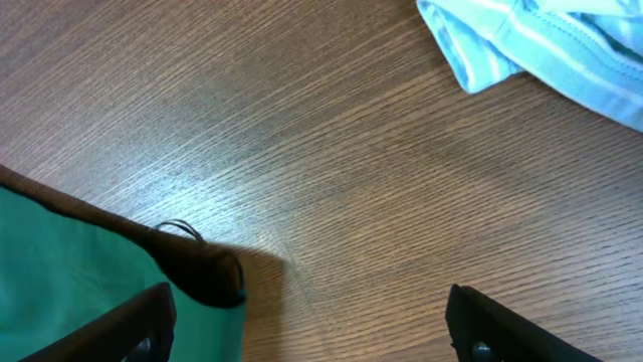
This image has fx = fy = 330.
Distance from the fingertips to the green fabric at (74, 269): 24.8cm.
